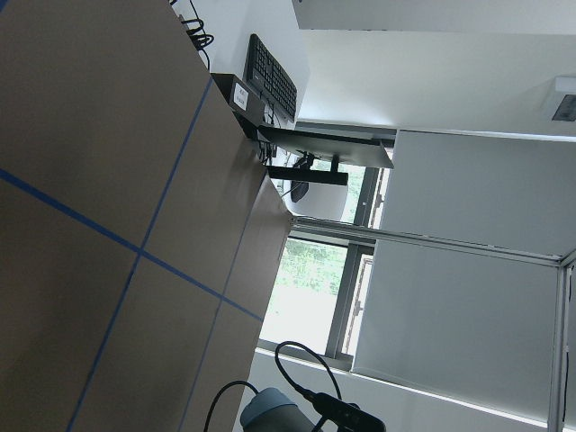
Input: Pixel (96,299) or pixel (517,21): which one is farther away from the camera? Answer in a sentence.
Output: It's pixel (517,21).
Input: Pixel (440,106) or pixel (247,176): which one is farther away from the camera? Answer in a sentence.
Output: It's pixel (440,106).
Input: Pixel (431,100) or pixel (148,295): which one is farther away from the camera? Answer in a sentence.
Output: It's pixel (431,100).
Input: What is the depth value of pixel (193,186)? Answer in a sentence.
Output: Its depth is about 87.8 centimeters.
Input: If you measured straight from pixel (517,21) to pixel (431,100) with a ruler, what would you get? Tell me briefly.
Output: Straight line: 71.8 centimeters.
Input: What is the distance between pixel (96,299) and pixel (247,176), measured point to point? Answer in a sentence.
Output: It comes to 55.9 centimeters.
